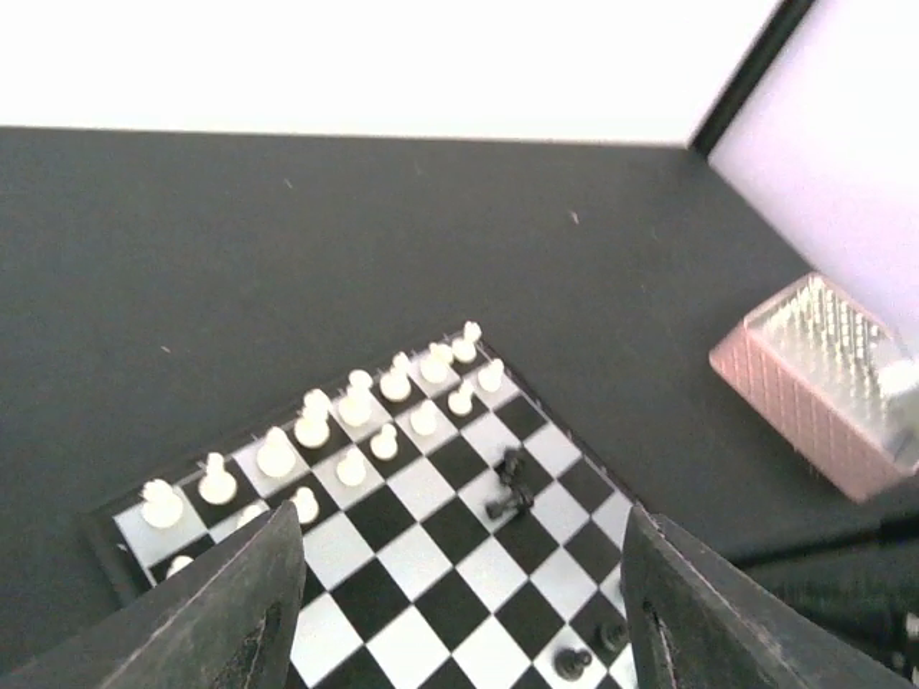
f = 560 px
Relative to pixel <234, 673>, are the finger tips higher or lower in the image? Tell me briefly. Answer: In the image, the finger tips appear higher than pixel <234, 673>.
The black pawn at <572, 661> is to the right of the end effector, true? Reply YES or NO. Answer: YES
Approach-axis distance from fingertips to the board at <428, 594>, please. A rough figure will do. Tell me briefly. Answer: Roughly 14 centimeters.
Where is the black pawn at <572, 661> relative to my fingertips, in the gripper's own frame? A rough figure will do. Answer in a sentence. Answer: Measured from the fingertips in the gripper's own frame, the black pawn at <572, 661> lies 6 centimeters to the right, 21 centimeters down and 12 centimeters forward.
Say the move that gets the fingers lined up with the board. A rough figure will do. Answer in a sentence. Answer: Move 2 centimeters to the left and 18 centimeters down.
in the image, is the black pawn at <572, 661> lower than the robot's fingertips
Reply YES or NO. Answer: YES.
